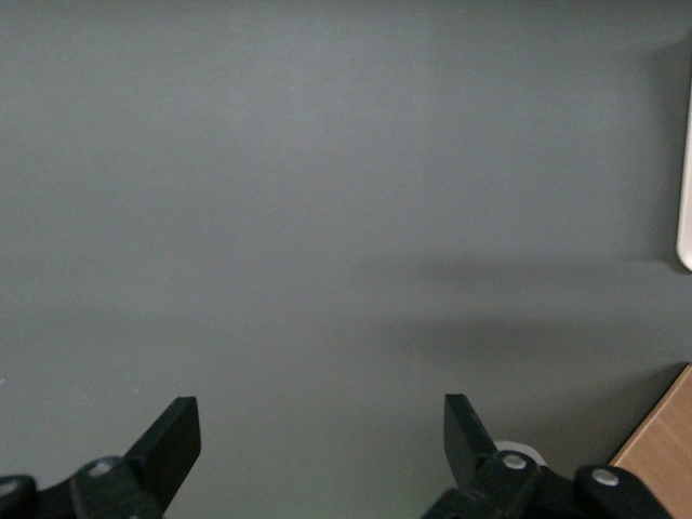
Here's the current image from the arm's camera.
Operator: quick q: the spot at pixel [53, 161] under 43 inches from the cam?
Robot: yes
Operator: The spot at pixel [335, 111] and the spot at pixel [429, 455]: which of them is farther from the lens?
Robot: the spot at pixel [429, 455]
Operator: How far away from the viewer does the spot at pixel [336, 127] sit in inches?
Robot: 18.4 inches
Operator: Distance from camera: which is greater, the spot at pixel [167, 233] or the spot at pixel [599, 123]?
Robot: the spot at pixel [167, 233]
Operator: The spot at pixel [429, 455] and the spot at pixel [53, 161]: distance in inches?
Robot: 23.8 inches
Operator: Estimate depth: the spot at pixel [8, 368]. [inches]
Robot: 23.3 inches
